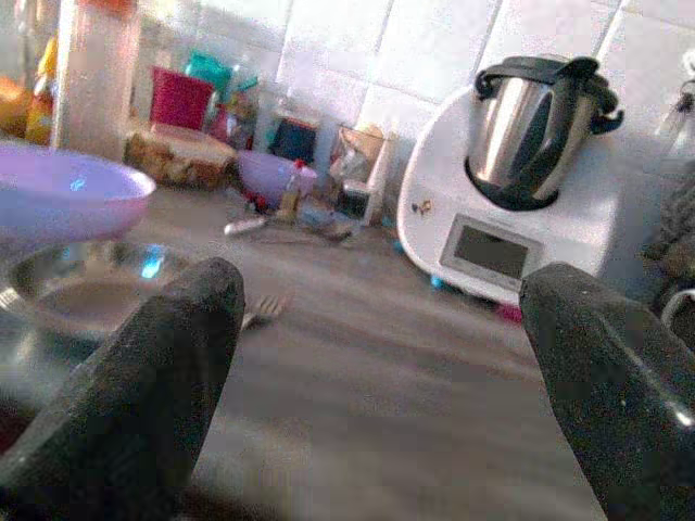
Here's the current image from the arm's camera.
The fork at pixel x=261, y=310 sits 0.37m from the camera.
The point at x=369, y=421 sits 0.28m from the camera.
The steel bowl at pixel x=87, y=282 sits 0.31m from the camera.
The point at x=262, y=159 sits 0.79m from the camera.
